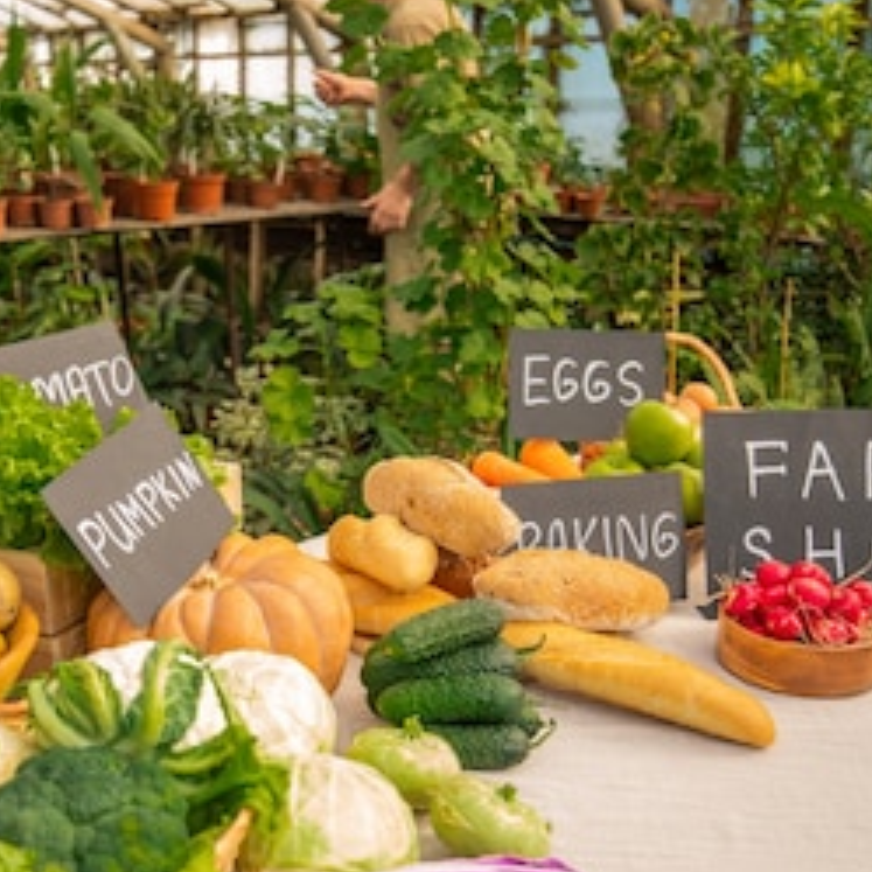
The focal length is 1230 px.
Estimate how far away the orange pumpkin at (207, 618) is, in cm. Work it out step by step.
Opposite edges: (95, 600), (353, 647)
Real span ≈ 28.7 cm
Span in the image = √((353 − 95)² + (647 − 600)²) = 262 px
Depth = focal length × real span / span in the image = 1230 × 28.7 / 262 = 134.7 cm
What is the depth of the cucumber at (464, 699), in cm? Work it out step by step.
Opposite edges: (371, 705), (533, 706)
Real span ≈ 16.7 cm
Span in the image = √((533 − 371)² + (706 − 705)²) = 162 px
Depth = focal length × real span / span in the image = 1230 × 16.7 / 162 = 126.8 cm
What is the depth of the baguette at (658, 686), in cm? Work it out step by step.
Opposite edges: (507, 640), (773, 719)
Real span ≈ 31.0 cm
Span in the image = √((773 − 507)² + (719 − 640)²) = 277 px
Depth = focal length × real span / span in the image = 1230 × 31.0 / 277 = 137.7 cm
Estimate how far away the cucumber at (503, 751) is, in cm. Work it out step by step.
Opposite edges: (439, 735), (553, 731)
Real span ≈ 11.7 cm
Span in the image = √((553 − 439)² + (735 − 731)²) = 114 px
Depth = focal length × real span / span in the image = 1230 × 11.7 / 114 = 126.2 cm
